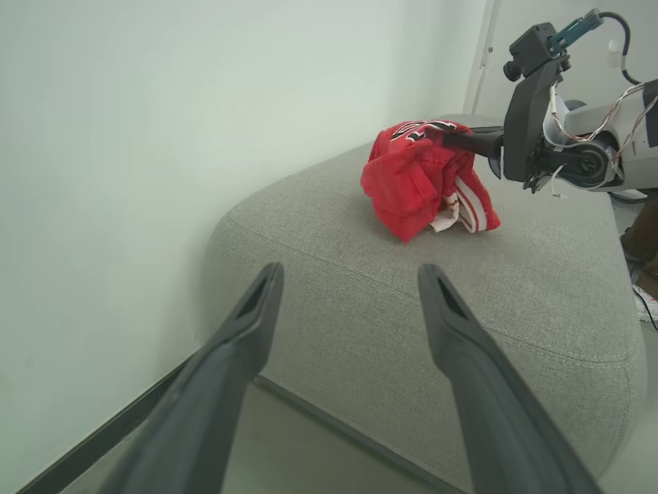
[request] What's the z-distance of the spot at (398, 168) from the camera?
[reply] 33.3 cm.
[request] For the log: distance between the spot at (14, 116) and the spot at (340, 440)?
[reply] 56.1 cm.
[request] The spot at (14, 116) is how far from the camera?
[reply] 30.0 cm.
[request] distance camera the spot at (494, 429)
[reply] 6.8 cm.
[request] What is the depth value of the spot at (518, 304)?
[reply] 32.3 cm.
